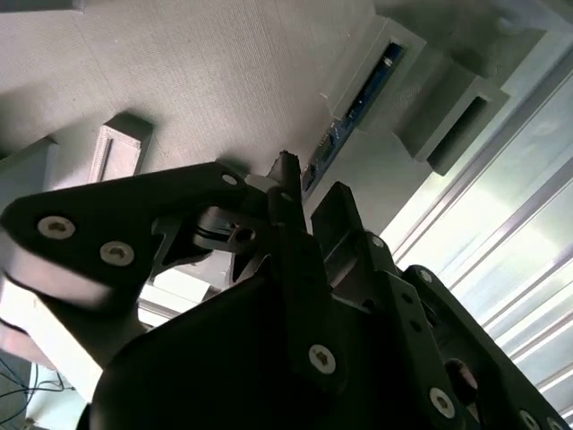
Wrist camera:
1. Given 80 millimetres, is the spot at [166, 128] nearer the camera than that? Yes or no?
No.
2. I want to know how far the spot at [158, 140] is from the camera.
159 millimetres.
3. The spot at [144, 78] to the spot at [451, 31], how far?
121 millimetres.
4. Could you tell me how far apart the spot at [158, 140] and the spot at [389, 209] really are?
113 millimetres.
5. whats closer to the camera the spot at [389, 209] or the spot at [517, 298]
The spot at [389, 209].
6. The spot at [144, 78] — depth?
145 millimetres.
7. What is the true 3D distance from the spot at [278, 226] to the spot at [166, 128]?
85 millimetres.
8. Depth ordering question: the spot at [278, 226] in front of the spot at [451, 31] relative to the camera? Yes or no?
Yes.
